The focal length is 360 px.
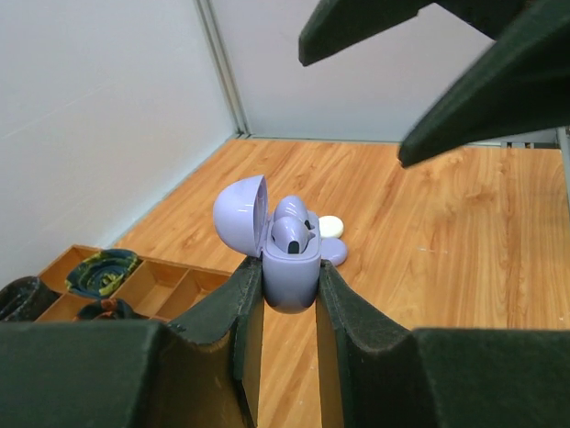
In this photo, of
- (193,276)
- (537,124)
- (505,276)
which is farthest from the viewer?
(193,276)

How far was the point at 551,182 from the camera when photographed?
0.544 meters

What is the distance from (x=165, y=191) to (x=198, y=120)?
0.197 metres

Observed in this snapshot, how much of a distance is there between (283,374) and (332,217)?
0.251 m

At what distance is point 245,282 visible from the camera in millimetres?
109

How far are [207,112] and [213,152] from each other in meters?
0.100

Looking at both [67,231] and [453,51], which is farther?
[453,51]

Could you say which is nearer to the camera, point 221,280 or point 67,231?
point 221,280

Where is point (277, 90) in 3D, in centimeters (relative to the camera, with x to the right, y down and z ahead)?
(-1.8, -30.6, 89.4)

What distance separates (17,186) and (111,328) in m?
0.652

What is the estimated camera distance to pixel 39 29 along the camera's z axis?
554 mm

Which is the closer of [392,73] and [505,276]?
[505,276]

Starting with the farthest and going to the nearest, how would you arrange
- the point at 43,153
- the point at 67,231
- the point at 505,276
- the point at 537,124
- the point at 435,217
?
the point at 67,231, the point at 43,153, the point at 435,217, the point at 505,276, the point at 537,124

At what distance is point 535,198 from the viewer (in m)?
0.522

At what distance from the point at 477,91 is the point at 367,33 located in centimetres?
7.3

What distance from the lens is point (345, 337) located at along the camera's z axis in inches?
2.72

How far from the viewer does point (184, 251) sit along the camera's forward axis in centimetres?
60.9

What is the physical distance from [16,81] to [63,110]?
73mm

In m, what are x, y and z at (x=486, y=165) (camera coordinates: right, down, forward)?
(0.349, -0.084, 0.612)

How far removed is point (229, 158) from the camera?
0.849 metres

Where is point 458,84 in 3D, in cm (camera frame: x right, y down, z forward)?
(5.1, -3.8, 10.3)

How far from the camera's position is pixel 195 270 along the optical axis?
493 mm

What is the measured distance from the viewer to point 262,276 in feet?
0.400
